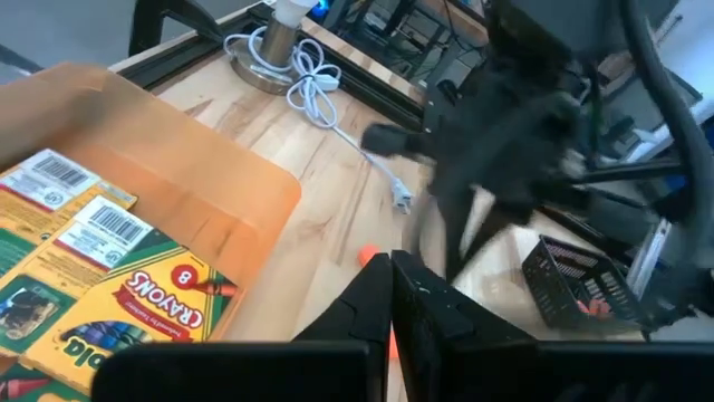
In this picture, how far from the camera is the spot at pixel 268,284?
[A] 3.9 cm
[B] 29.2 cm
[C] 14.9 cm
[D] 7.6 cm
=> [B] 29.2 cm
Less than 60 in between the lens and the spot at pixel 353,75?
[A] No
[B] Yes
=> [B] Yes
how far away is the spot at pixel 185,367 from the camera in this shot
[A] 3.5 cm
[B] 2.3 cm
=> [A] 3.5 cm
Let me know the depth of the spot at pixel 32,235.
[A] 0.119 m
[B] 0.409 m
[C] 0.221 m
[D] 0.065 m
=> [C] 0.221 m
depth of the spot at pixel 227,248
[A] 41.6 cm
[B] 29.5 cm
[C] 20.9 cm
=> [B] 29.5 cm
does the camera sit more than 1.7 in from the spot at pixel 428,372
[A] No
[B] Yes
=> [B] Yes
